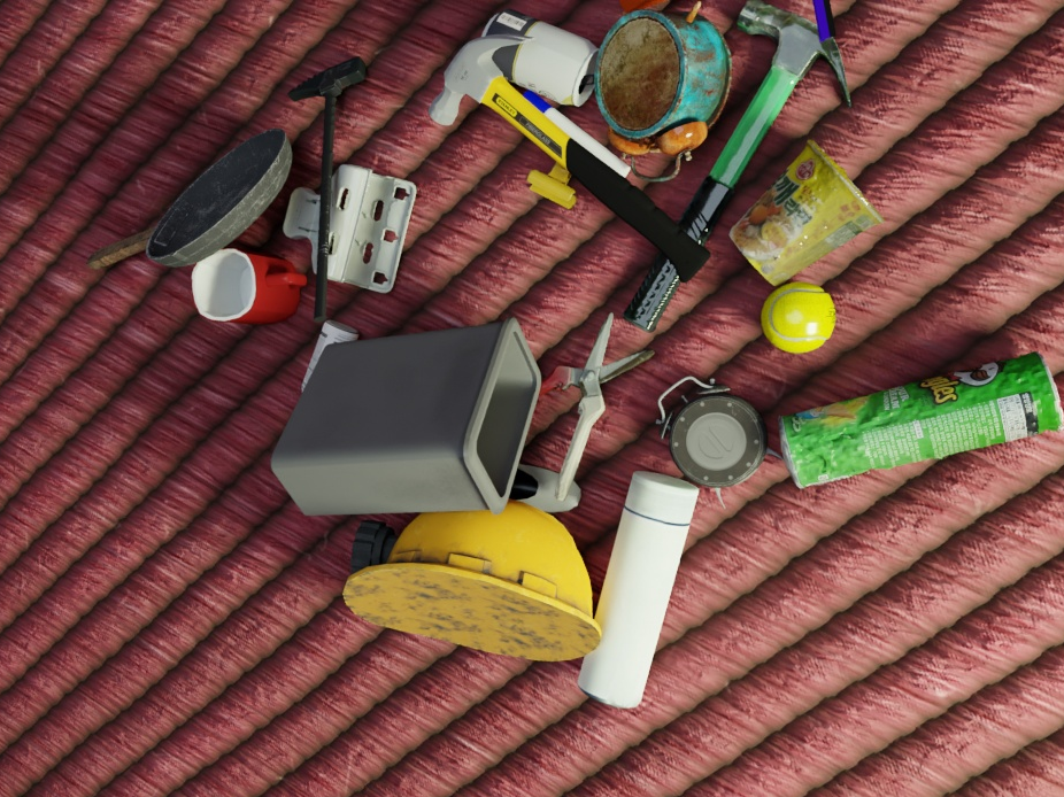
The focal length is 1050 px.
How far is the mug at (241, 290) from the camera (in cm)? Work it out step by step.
Edges: (191, 276), (306, 284)
Actual span parallel to the image plane ≈ 12.9 cm
Span in pixels = √((306 − 191)² + (284 − 276)²) = 115 px
Distance from the camera = focal length × actual span ÷ span in pixels = 1050 × 12.9 ÷ 115 = 117.8 cm
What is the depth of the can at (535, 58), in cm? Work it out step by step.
Edges: (482, 36), (592, 80)
Actual span parallel to the image plane ≈ 11.9 cm
Span in pixels = √((592 − 482)² + (80 − 36)²) = 118 px
Distance from the camera = focal length × actual span ÷ span in pixels = 1050 × 11.9 ÷ 118 = 105.9 cm
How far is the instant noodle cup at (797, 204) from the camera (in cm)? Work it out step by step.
Edges: (745, 258), (847, 176)
Actual span parallel to the image plane ≈ 12.0 cm
Span in pixels = √((847 − 745)² + (258 − 176)²) = 131 px
Distance from the camera = focal length × actual span ÷ span in pixels = 1050 × 12.0 ÷ 131 = 96.2 cm
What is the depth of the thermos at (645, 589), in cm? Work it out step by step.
Edges: (667, 474), (605, 704)
Actual span parallel to the image plane ≈ 23.6 cm
Span in pixels = √((667 − 605)² + (704 − 474)²) = 238 px
Distance from the camera = focal length × actual span ÷ span in pixels = 1050 × 23.6 ÷ 238 = 104.1 cm
